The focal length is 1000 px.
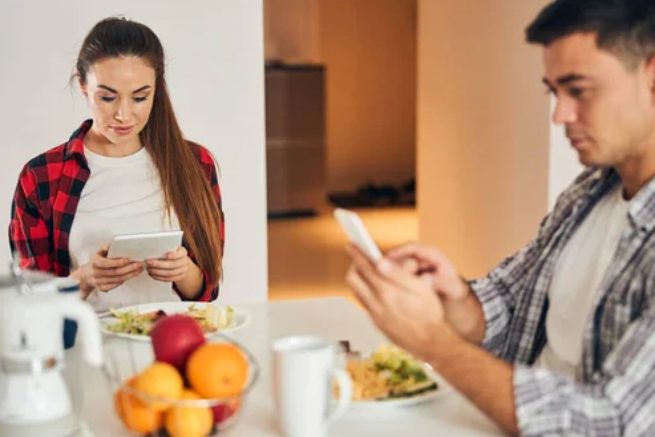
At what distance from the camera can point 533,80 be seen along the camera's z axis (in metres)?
4.12

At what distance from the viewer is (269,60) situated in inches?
298

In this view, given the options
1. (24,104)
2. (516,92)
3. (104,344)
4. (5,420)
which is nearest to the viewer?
(5,420)

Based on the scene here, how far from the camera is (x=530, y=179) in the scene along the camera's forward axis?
13.6 ft

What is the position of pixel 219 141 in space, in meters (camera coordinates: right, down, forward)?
(-0.35, -0.25, 3.31)

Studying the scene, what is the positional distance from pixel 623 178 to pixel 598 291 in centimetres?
23

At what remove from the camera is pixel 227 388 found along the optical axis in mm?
1302

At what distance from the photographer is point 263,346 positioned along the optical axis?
5.95 ft

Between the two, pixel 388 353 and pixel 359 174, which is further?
pixel 359 174

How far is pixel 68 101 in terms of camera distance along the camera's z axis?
3140 millimetres

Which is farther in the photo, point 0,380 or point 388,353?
point 388,353

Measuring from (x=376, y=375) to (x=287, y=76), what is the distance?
5.86 meters

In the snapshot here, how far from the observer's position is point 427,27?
5061mm

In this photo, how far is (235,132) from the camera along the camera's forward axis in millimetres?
3322

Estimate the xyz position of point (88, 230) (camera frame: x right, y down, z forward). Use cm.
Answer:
(-63, 3, 263)

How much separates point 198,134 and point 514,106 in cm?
156

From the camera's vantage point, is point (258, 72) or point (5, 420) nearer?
point (5, 420)

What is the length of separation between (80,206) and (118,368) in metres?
1.06

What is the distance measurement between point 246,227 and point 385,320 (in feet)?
6.65

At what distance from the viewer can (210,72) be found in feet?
10.7

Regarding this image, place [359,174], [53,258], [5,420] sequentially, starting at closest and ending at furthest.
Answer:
[5,420] → [53,258] → [359,174]

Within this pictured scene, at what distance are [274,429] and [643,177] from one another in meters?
0.71

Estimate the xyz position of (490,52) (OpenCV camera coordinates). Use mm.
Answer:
(714, -726, 4409)
